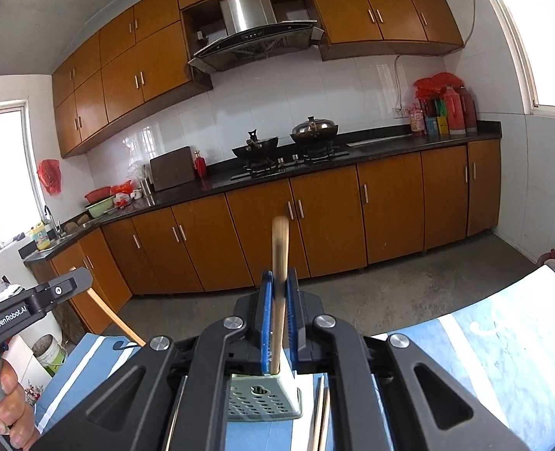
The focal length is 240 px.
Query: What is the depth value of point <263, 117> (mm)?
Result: 1671 millimeters
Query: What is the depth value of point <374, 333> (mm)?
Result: 1014 millimeters
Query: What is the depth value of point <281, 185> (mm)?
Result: 1282 millimeters
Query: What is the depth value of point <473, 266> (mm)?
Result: 1125 millimeters
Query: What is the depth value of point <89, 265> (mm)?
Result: 1324 millimeters
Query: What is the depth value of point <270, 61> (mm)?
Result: 1495 millimeters
